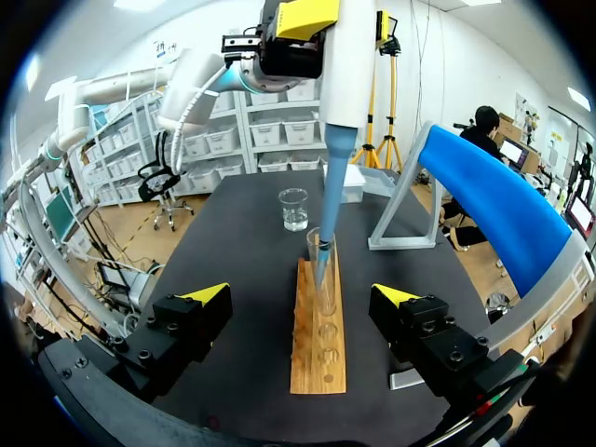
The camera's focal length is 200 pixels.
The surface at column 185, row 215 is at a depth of 190.7 centimeters.
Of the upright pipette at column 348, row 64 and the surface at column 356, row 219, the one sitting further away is the surface at column 356, row 219.
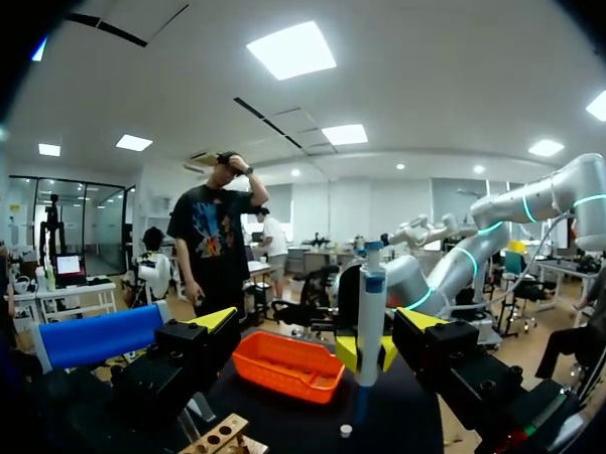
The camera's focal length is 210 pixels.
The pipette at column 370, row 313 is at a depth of 16.4 centimeters.
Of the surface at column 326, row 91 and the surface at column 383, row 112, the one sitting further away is the surface at column 383, row 112.
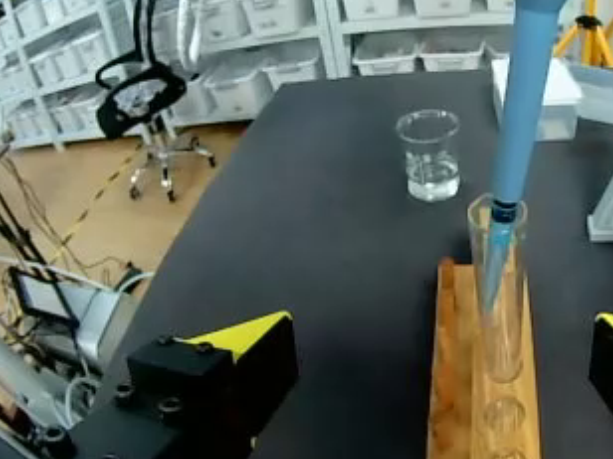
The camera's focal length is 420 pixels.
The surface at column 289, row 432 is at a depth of 30.6 centimeters.
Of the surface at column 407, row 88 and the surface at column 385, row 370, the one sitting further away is the surface at column 407, row 88.
